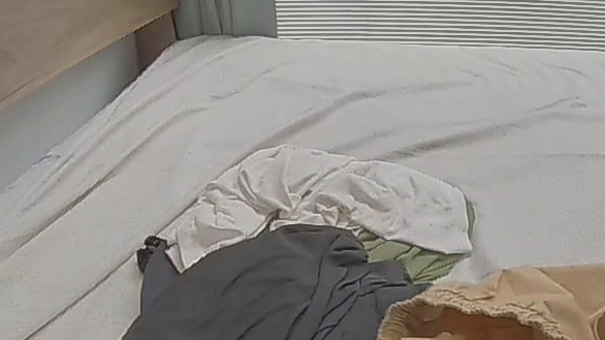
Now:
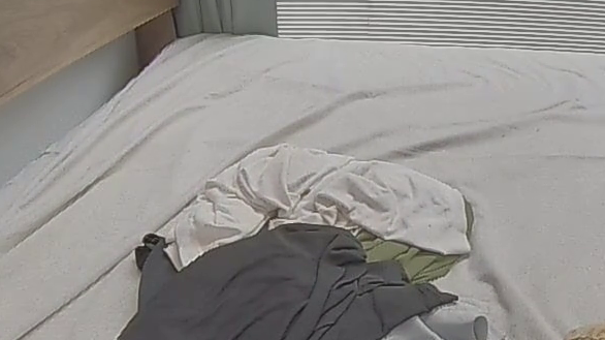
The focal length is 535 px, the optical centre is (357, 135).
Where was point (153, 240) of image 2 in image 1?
[154, 242]
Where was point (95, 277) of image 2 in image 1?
[97, 280]
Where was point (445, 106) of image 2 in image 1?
[445, 106]
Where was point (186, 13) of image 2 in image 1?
[185, 16]
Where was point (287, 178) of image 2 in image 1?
[288, 179]
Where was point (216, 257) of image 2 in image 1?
[217, 259]
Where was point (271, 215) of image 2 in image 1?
[272, 216]
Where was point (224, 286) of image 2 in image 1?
[226, 288]
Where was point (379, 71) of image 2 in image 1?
[379, 71]
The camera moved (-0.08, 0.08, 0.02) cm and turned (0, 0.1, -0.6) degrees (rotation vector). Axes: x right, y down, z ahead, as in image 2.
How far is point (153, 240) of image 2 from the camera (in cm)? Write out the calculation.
Same point in image 1: (154, 242)
Lens distortion: too large to triangulate
Estimated depth ≈ 53.8 cm
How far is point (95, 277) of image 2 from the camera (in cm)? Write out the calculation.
Same point in image 1: (97, 280)
Lens distortion: too large to triangulate
Estimated depth ≈ 51.1 cm
